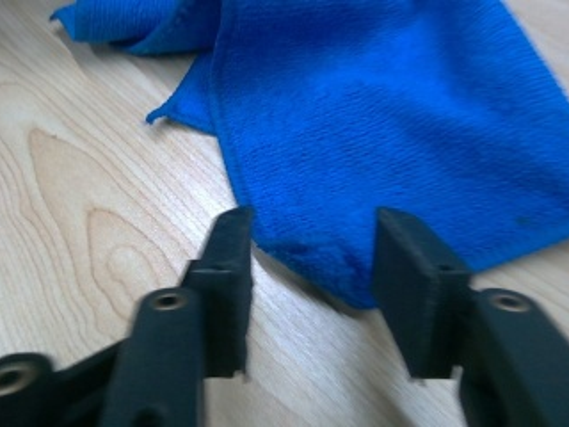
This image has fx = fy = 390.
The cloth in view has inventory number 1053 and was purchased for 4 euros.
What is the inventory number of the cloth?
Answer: Inventory number 1053.
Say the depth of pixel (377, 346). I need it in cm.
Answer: 11.1 centimeters
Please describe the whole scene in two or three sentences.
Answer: A bright blue textured cloth lies on a light surface with a wood-grain pattern, with part of it folded at the upper left. Two black gripper fingers extend into view from the lower edge, on either side of the cloth's nearest corner.
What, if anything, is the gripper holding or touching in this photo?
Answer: The gripper does not appear to be holding anything, as its jaws are open around the corner of a blue cloth.
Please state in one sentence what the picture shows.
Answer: The picture shows an open black gripper positioned at the corner of a blue cloth on a light wood-grain surface.
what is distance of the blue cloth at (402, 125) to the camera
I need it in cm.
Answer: 15.0 centimeters
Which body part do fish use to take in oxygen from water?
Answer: Fish use their gills to take in oxygen from water.
